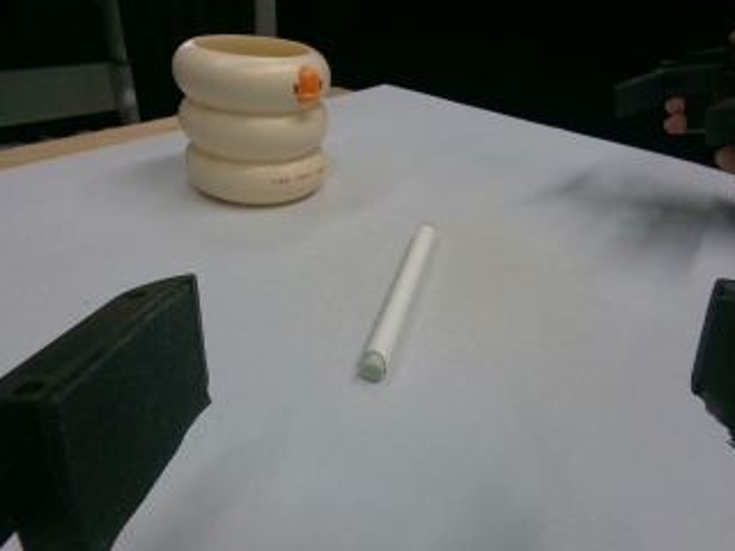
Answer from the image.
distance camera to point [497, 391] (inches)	8.7
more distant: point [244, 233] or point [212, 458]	point [244, 233]
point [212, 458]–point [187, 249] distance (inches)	6.2
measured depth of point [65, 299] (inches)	10.2
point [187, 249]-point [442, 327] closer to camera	point [442, 327]
